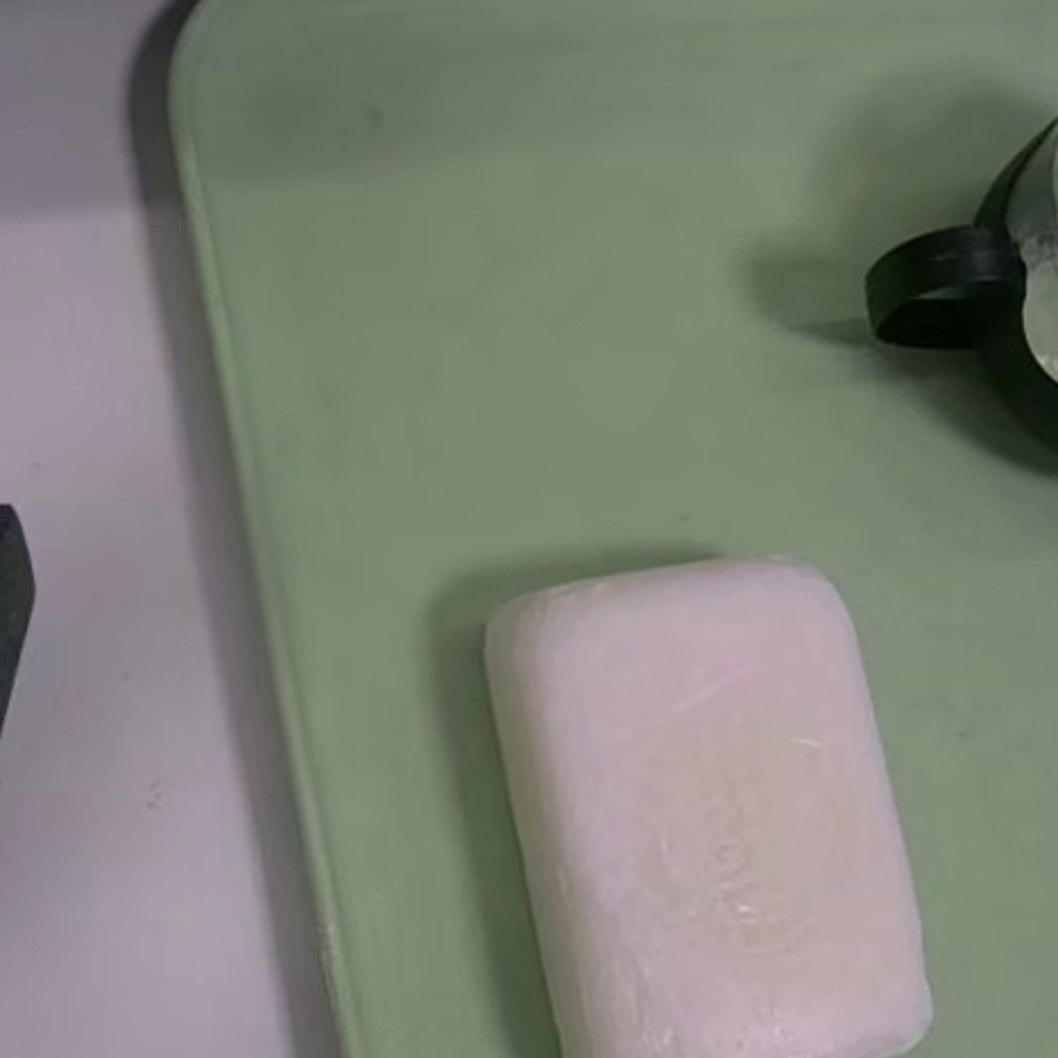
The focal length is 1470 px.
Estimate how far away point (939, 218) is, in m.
0.298
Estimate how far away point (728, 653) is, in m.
0.241
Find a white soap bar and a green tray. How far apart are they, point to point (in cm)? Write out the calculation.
White soap bar: pixel (683, 687), depth ≈ 23.8 cm
Green tray: pixel (572, 143), depth ≈ 28.4 cm
Difference across the image ≈ 10.4 cm
Depth difference = 28.4 - 23.8 = 4.6 cm
Total distance = √(difference across the image² + depth difference²) = √(10.4² + 4.6²) = 11.4 cm
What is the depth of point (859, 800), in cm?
24.1
